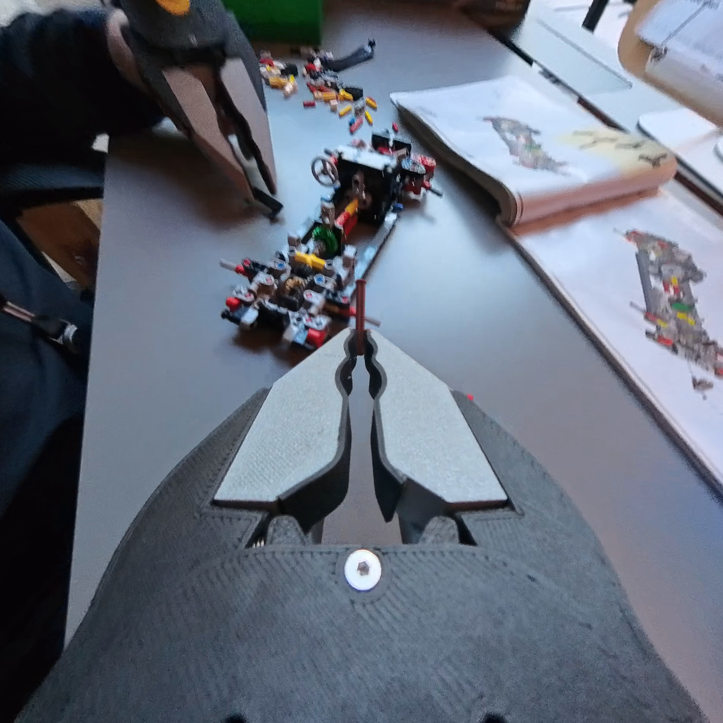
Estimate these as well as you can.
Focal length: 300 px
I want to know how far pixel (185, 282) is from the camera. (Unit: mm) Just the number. 248
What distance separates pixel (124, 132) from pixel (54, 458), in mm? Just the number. 348
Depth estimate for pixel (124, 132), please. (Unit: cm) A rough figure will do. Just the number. 34
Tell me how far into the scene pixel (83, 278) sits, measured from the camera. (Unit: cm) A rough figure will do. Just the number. 102
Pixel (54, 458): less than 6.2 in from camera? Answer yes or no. No
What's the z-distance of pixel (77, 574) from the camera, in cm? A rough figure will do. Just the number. 16
